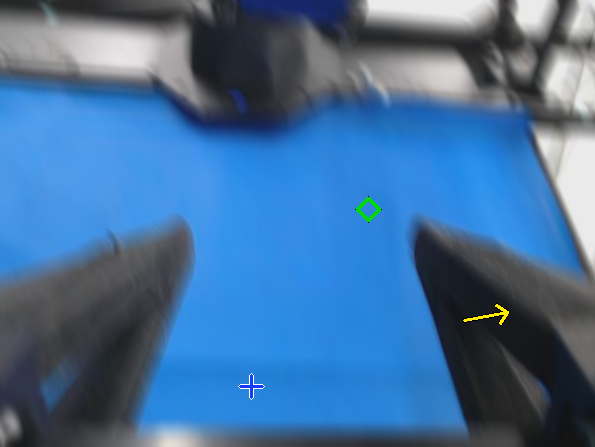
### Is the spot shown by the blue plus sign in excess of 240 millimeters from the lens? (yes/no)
yes

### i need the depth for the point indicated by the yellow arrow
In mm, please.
approximately 106 millimeters

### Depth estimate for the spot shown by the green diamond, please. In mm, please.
approximately 594 millimeters

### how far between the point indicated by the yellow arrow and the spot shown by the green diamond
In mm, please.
approximately 489 millimeters

